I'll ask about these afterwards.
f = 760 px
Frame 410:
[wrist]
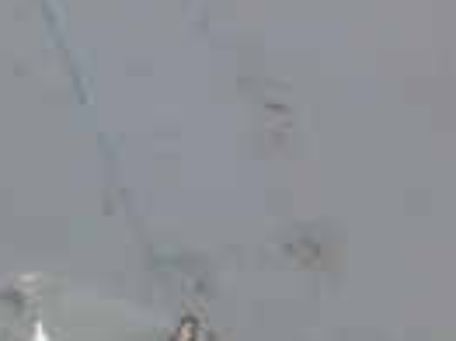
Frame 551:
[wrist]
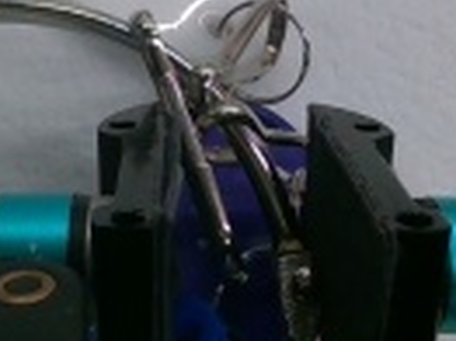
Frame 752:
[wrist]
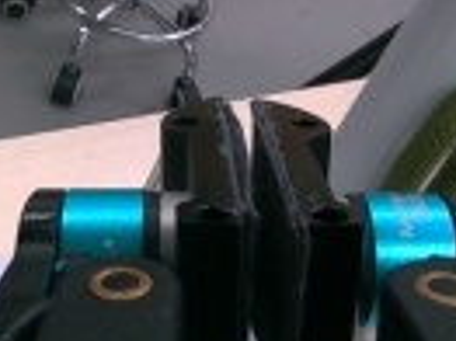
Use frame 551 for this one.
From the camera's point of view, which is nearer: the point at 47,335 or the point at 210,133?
point at 47,335

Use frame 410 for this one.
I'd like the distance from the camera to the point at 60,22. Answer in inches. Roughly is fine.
10

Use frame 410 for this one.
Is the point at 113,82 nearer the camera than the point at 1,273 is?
No

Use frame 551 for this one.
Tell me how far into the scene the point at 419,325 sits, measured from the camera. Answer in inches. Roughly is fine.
3

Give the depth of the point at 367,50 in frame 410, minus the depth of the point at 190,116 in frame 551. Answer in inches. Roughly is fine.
7

